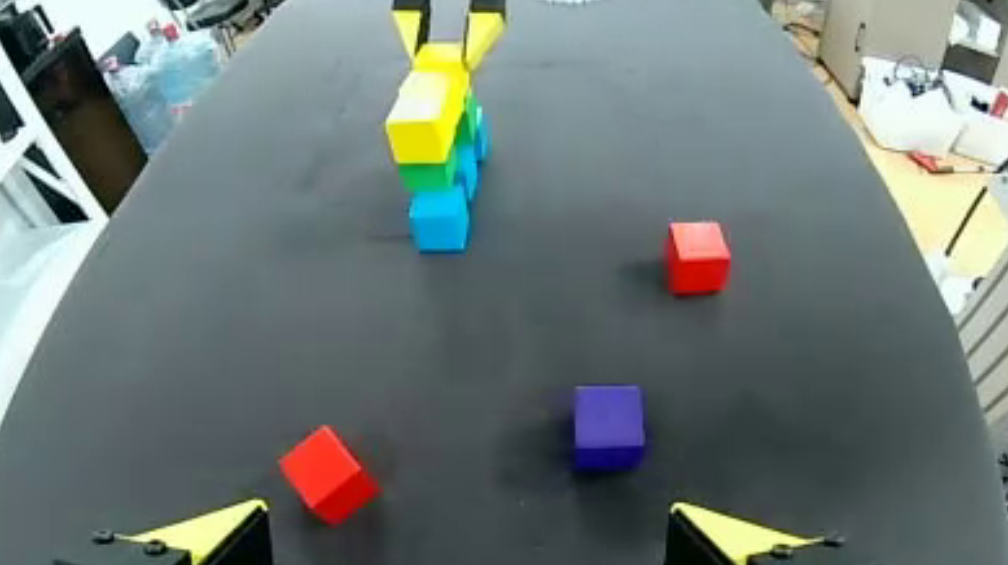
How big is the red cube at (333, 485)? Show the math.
True size ≈ 4.2 cm
Endpoints: (300, 441), (353, 512)
Size in the image = √((353 - 300)² + (512 - 441)²) = 89 px
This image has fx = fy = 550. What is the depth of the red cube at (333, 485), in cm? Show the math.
Distance from the camera = focal length · true size / size in the image = 550 · 4.2 / 89 = 26.0 cm
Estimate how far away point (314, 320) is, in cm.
32.8
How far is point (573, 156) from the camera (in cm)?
39.0
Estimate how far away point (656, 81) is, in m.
0.45
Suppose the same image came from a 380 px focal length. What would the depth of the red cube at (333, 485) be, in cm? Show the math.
Distance from the camera = focal length · true size / size in the image = 380 · 4.2 / 89 = 17.9 cm
